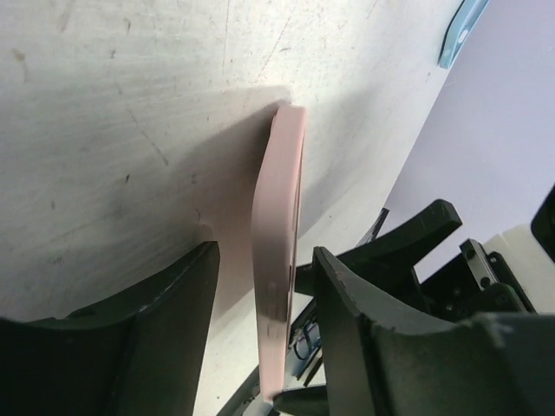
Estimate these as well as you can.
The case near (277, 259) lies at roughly 11.3 cm from the camera.
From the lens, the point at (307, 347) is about 56.5 cm away.
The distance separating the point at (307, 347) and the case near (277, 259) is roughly 50.0 cm.
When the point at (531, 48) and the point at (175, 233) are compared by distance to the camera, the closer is the point at (175, 233).
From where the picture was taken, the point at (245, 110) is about 12.5 cm away.
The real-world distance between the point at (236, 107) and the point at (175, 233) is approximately 5.1 cm.
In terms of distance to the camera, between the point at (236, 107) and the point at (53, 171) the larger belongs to the point at (236, 107).
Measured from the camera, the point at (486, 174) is 62.3 cm away.
